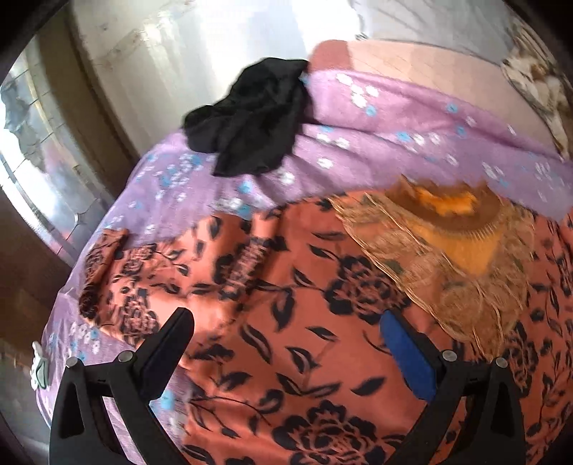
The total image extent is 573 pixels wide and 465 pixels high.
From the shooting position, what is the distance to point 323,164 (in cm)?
29.5

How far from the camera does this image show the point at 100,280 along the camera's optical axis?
26.2 cm

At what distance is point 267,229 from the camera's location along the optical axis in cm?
20.5

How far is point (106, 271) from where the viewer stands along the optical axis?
27.4 cm

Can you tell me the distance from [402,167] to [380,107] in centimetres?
11.2

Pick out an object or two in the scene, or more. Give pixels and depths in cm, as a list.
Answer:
- crumpled black garment (251, 118): 35.0 cm

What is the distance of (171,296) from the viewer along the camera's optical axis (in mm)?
209

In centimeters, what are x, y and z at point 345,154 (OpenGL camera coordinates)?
(8.9, 13.4, -29.8)

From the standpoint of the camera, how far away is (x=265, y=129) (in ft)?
1.169

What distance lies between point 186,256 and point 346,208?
0.613 ft

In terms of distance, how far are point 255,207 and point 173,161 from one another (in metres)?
0.293

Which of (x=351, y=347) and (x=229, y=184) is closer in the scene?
(x=351, y=347)

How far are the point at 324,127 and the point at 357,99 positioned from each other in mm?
87

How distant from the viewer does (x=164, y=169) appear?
1.335 feet

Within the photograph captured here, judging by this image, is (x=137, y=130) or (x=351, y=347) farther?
(x=137, y=130)

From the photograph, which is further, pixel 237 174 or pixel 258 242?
pixel 237 174

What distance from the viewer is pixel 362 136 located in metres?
0.309

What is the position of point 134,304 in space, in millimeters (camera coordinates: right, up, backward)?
(-188, -74, -220)
